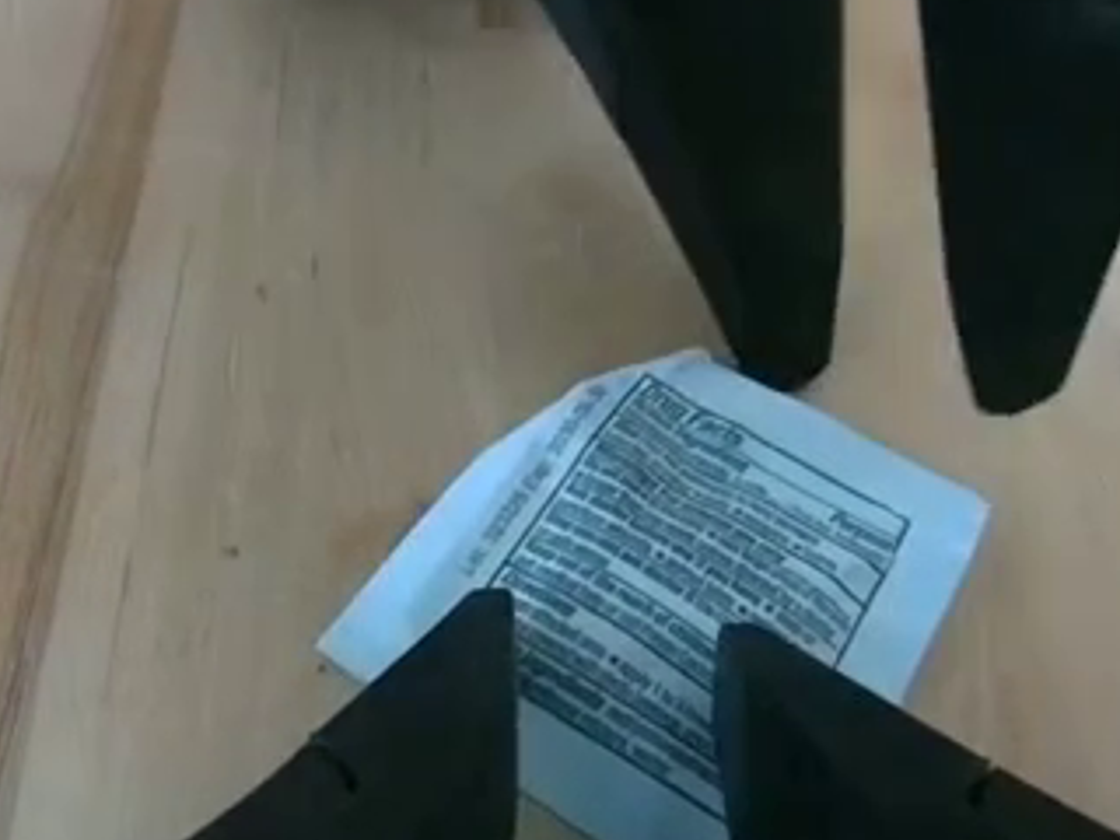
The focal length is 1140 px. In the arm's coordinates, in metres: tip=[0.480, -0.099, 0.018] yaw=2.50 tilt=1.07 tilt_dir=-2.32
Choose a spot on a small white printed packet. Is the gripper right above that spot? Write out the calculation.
Small white printed packet: at (684, 565)
Going straight down, the gripper lands at: (613, 673)
Gap right in the image ≈ 0.008 m
Gap up in the image ≈ 0.012 m
Image right, in the arm's axes = (cos(yaw), sin(yaw)) = (cos(2.50), sin(2.50)) = (-0.801, 0.598)
Image up, in the arm's axes = (-sin(yaw), cos(yaw)) = (-0.598, -0.801)
Move = gap right × image right + gap up × image up = 0.008 × (-0.801, 0.598) + 0.012 × (-0.598, -0.801) = (-0.014, -0.005) m
New position = tip + move = (0.480, -0.099) + (-0.014, -0.005) = (0.466, -0.104) m
Length of the move = √((-0.014)² + (-0.005)²) = 0.015 m
Lined up (within 0.02 m)? 0.015 < 0.02, so yes
